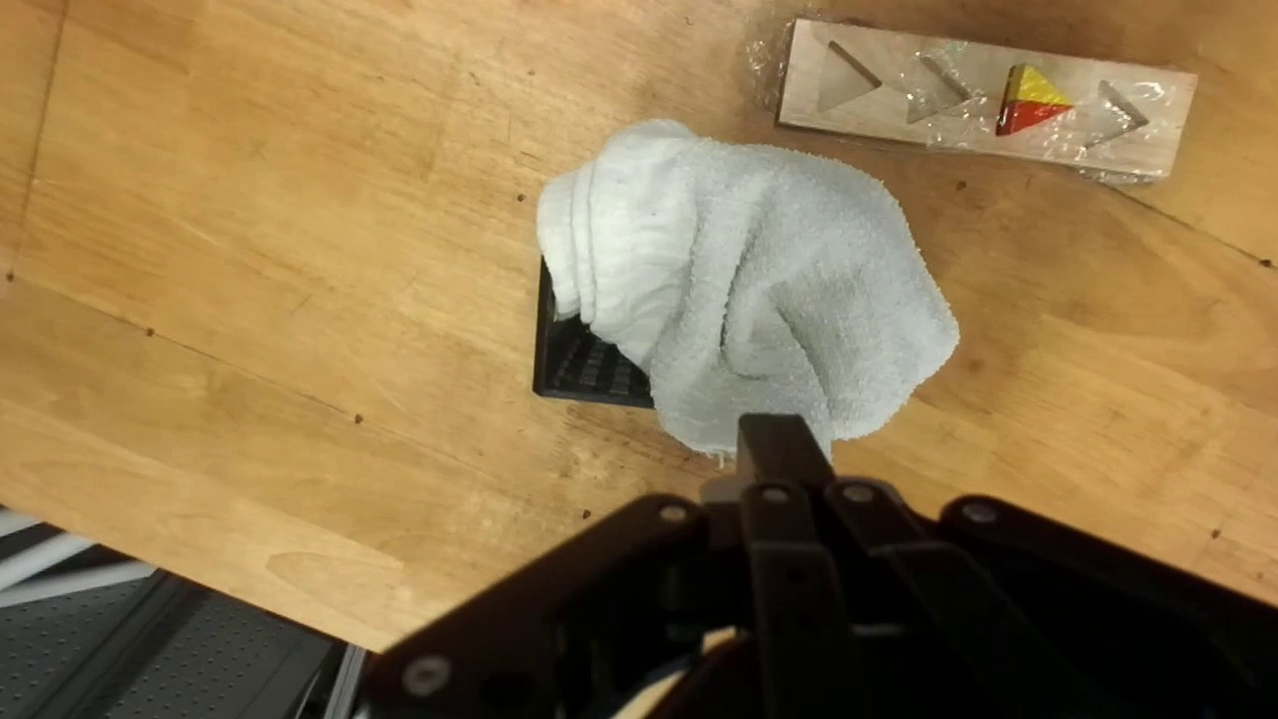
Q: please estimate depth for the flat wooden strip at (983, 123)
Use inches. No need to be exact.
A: The camera is 15 in from the flat wooden strip at (983, 123).
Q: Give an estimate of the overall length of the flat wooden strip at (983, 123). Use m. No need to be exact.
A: 0.21 m.
